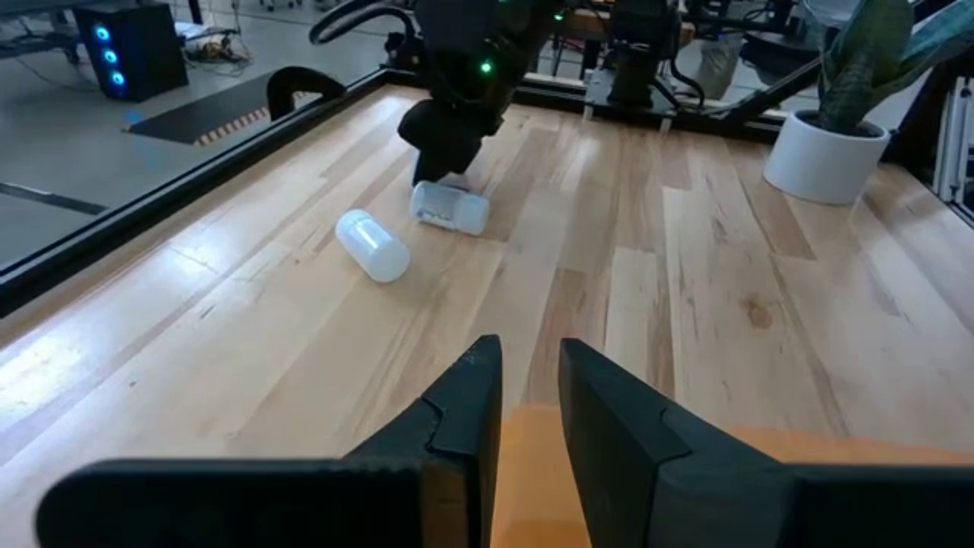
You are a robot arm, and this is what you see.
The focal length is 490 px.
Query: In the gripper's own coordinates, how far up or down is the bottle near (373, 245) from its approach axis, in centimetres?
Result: Down 4 cm.
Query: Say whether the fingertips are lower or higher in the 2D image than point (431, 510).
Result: Higher.
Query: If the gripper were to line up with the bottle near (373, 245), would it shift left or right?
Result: Left.
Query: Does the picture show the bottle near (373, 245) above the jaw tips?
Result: Yes.
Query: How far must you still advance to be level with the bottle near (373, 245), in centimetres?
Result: About 25 cm.
